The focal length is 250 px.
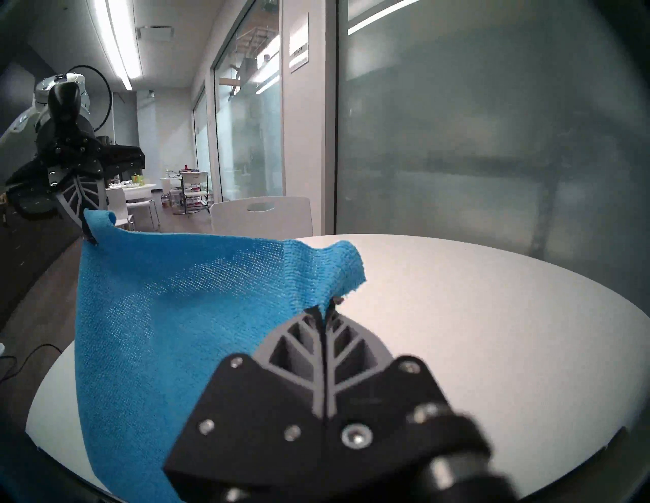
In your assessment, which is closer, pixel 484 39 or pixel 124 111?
pixel 484 39

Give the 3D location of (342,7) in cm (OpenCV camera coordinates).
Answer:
(9.9, -114.5, 100.2)

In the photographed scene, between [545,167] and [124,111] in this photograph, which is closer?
[545,167]

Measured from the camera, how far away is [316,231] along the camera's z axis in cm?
136.3

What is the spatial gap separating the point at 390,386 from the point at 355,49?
4.323 ft

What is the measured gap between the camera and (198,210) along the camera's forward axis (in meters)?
4.91

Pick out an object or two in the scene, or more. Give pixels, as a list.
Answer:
- napkin (158, 316)

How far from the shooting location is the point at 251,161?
2455mm

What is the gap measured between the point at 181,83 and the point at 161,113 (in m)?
0.81

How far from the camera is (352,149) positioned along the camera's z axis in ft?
3.76

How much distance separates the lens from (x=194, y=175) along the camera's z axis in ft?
14.42

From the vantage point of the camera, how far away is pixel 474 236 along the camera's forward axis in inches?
29.48

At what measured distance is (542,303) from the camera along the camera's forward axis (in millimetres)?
339

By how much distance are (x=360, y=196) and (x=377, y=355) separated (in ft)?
3.70

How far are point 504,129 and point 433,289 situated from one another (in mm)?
550

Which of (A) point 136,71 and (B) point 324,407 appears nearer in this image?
(B) point 324,407

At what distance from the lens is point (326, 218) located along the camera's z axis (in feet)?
4.30

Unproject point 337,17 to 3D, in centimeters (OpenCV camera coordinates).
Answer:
(7.6, -111.3, 103.9)
